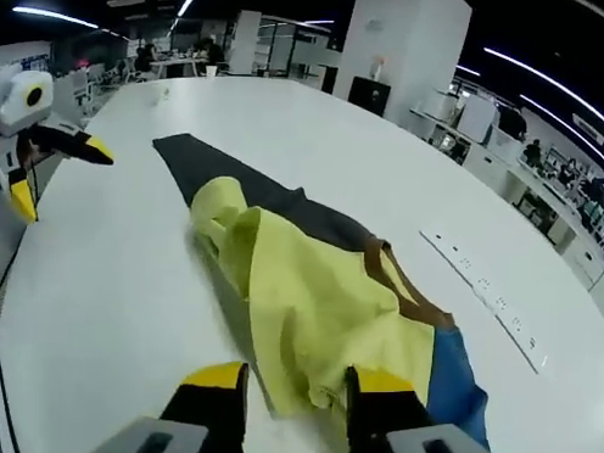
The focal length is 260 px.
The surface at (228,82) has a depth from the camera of 1.211 meters.
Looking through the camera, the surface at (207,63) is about 4.109 meters away.
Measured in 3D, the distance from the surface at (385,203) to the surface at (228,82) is 1.227 meters.
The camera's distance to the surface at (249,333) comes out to 0.191 meters.
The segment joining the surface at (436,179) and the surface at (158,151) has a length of 0.637 meters.
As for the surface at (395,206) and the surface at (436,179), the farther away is the surface at (436,179).
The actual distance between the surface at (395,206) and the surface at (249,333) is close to 0.322 meters.
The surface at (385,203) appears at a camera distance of 0.411 meters.
